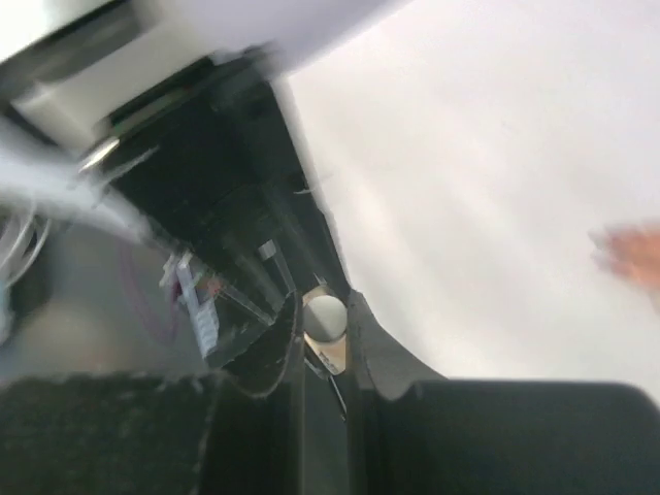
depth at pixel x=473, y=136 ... 44.7 cm.
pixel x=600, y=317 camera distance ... 34.2 cm.
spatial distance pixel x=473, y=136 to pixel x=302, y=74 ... 27.4 cm.
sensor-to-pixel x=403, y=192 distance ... 45.4 cm.
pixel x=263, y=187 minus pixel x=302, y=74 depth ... -41.9 cm.
